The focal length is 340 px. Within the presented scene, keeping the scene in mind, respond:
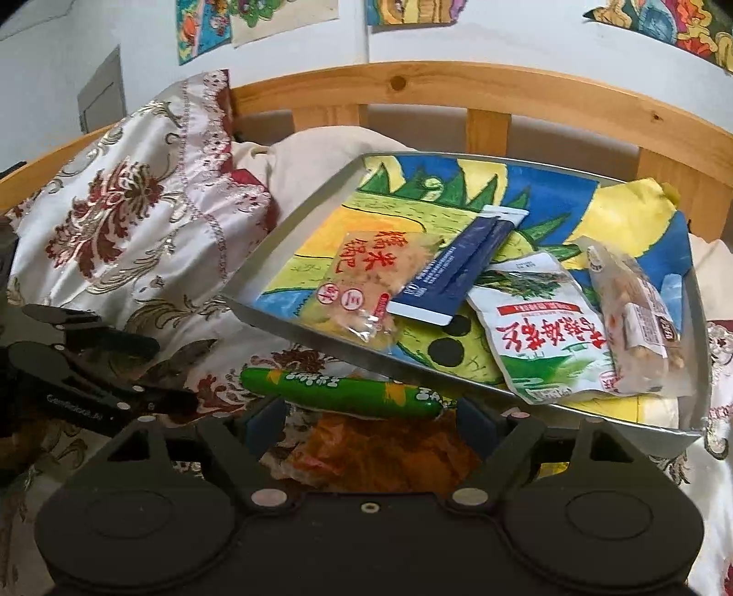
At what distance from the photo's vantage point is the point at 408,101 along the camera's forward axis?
34.0 cm

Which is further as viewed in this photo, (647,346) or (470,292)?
(470,292)

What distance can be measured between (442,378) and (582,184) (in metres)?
0.260

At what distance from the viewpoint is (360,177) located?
39.4 cm

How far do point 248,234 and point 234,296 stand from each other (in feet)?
0.311

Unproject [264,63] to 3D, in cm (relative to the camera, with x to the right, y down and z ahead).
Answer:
(-19.2, -45.7, 47.1)

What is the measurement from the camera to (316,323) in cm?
23.4

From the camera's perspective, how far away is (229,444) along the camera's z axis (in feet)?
0.243

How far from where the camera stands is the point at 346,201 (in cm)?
38.0

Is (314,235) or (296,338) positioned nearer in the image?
(296,338)

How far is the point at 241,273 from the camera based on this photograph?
0.290m

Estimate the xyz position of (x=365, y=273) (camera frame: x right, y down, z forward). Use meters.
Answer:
(-0.004, -0.031, 0.244)

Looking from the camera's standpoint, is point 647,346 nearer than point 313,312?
Yes

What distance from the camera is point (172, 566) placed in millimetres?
33

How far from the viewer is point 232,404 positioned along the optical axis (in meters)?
0.208

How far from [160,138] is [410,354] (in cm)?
42.8

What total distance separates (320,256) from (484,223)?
15.6cm

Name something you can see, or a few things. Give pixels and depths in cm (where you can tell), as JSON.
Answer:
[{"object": "nut bar", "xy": [637, 312], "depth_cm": 15.9}, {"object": "orange snack pack", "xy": [380, 449]}, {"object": "wall", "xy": [412, 44], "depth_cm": 34.6}, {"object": "green-white pack", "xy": [544, 339], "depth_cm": 18.0}]
